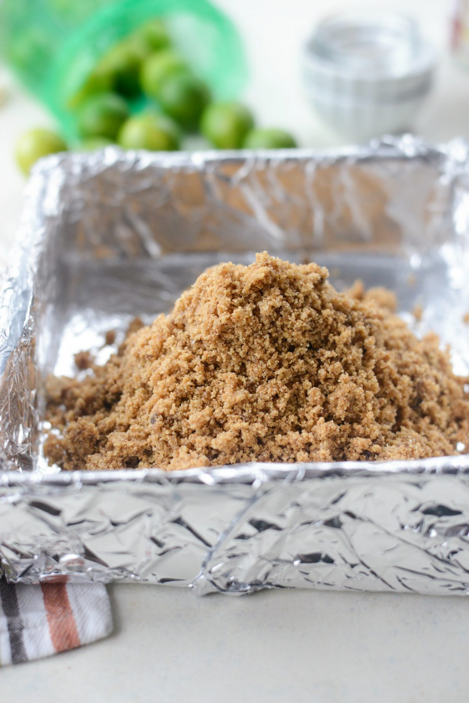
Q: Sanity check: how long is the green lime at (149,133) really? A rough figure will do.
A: approximately 3 centimeters
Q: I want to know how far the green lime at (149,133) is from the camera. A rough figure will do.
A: approximately 48 centimeters
